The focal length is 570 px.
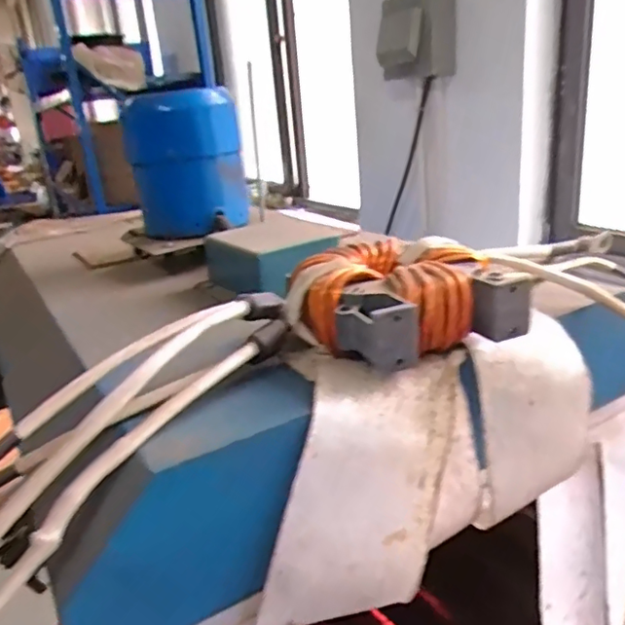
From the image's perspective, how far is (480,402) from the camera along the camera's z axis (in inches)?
13.22

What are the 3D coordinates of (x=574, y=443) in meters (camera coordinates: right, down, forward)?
(0.163, 0.081, 0.356)

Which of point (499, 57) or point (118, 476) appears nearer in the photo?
point (118, 476)

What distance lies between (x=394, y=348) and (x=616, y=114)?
1156 millimetres

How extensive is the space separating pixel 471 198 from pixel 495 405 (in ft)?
4.447

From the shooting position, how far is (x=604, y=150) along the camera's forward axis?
1.217 m

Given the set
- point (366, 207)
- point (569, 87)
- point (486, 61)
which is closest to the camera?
point (569, 87)

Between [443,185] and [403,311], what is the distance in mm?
1359

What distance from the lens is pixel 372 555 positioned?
292 mm

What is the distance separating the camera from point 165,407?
281 mm

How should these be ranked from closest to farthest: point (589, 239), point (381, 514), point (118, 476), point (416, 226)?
1. point (118, 476)
2. point (381, 514)
3. point (589, 239)
4. point (416, 226)

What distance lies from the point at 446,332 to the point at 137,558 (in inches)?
7.70

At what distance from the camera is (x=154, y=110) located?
55.1 centimetres

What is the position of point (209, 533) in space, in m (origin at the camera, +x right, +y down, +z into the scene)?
(-0.050, 0.107, 0.277)

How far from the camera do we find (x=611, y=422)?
445 mm

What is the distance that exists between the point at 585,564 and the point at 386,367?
28.3 cm

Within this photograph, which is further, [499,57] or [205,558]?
[499,57]

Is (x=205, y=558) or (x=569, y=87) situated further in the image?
(x=569, y=87)

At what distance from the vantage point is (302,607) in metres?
0.288

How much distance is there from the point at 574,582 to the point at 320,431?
11.53 inches

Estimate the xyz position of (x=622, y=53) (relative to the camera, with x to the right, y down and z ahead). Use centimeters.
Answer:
(62.3, -52.1, 115.1)

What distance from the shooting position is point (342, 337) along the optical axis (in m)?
0.320

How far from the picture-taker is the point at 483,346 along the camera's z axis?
0.343 metres
